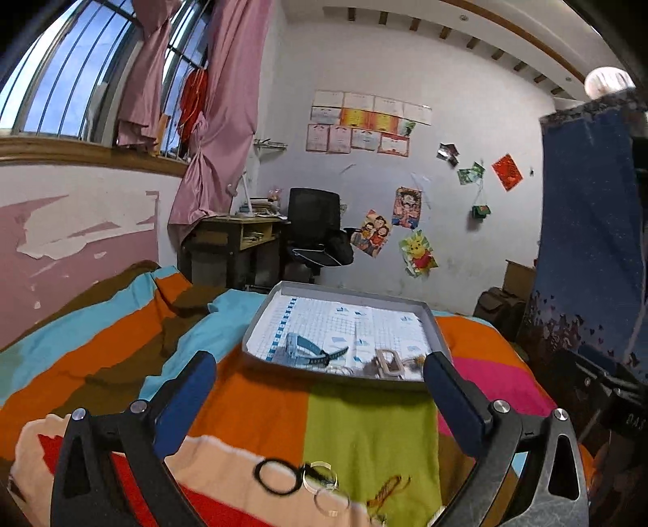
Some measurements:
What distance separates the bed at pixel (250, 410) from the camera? about 31.3 centimeters
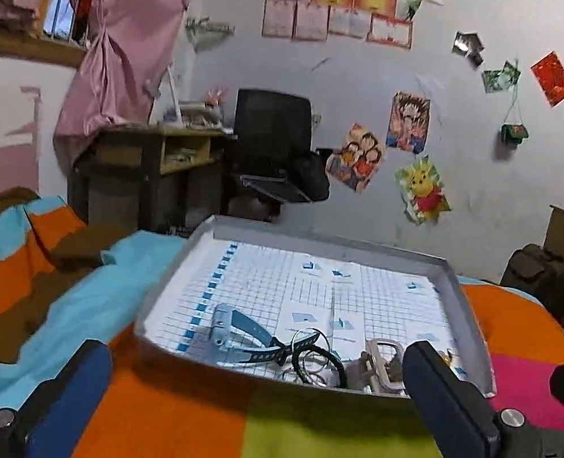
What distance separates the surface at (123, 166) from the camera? about 105.6 centimeters
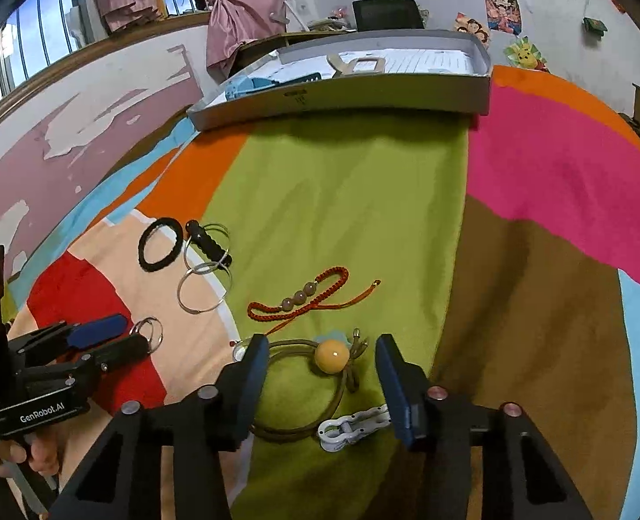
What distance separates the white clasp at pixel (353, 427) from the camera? about 10.3 centimeters
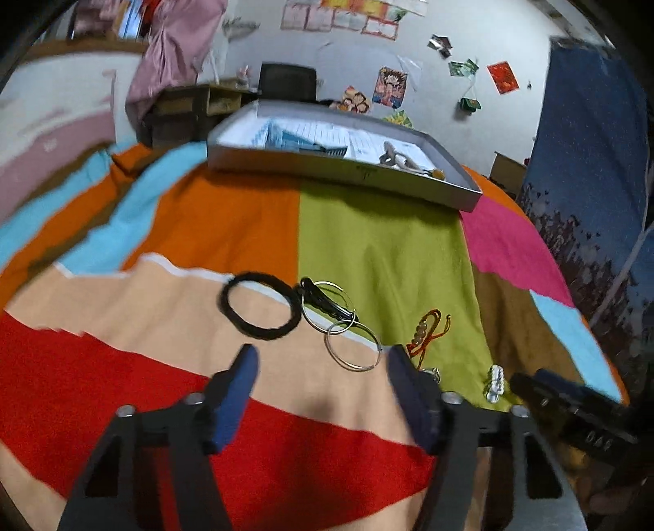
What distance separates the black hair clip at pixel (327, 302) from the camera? about 19.3 centimeters
